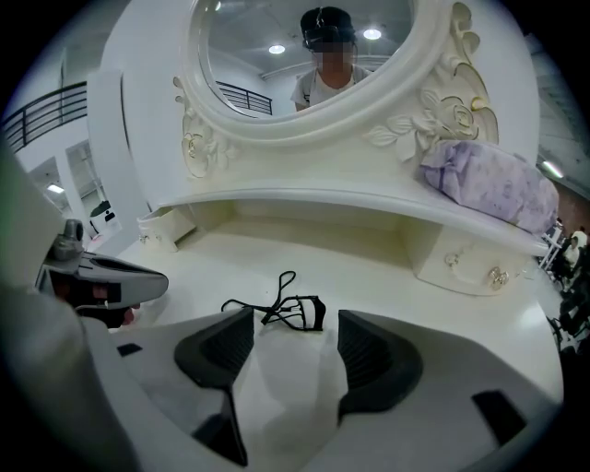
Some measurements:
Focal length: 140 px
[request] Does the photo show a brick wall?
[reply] Nope
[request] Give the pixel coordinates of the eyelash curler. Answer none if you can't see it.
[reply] (293, 310)
